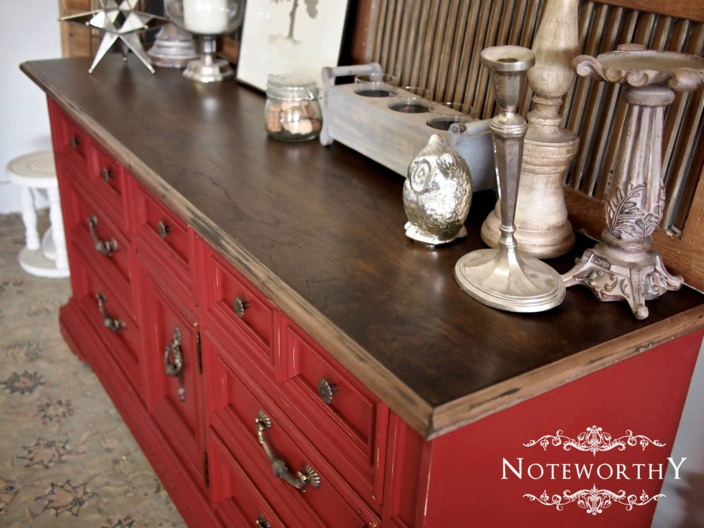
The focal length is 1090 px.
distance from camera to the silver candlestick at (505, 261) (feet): 4.0
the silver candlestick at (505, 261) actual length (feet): 0.9
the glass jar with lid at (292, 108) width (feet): 0.3
